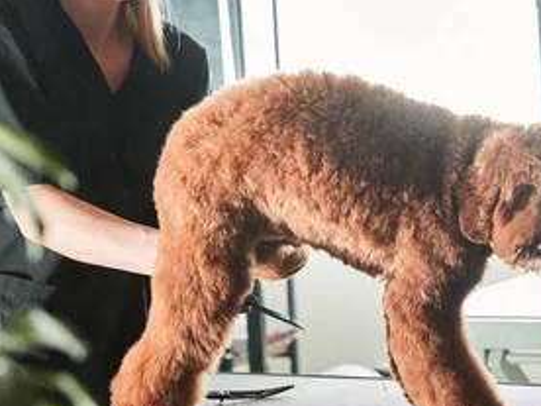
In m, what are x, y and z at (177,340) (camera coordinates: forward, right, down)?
(1.28, -0.08, 0.12)

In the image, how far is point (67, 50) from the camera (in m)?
1.44

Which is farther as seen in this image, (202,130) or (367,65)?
(367,65)

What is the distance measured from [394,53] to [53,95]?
234cm

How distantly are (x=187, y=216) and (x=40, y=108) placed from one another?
238 millimetres

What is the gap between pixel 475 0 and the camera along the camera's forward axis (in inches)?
142

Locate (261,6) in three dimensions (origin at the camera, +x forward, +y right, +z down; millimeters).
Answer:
(3586, -21, -482)

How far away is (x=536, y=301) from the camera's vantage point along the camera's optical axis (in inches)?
94.1

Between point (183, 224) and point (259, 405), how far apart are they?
313mm

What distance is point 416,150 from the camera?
1.20 meters

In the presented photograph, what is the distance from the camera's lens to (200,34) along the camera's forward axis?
282 cm

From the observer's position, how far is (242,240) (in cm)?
126

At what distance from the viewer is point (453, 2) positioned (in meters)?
3.63

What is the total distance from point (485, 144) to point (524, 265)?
105mm

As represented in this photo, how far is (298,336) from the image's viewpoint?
11.2 feet

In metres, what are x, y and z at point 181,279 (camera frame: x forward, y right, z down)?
(1.27, -0.08, 0.07)

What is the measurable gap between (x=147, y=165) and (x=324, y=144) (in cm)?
35

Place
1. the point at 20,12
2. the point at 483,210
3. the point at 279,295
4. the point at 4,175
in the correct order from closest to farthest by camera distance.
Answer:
the point at 4,175 < the point at 483,210 < the point at 20,12 < the point at 279,295

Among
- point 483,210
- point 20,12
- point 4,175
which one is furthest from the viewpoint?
point 20,12

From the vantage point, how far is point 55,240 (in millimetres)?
1351

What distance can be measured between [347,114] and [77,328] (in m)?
0.42

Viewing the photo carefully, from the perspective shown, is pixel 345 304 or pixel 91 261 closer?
pixel 91 261

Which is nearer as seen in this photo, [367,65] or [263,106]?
[263,106]
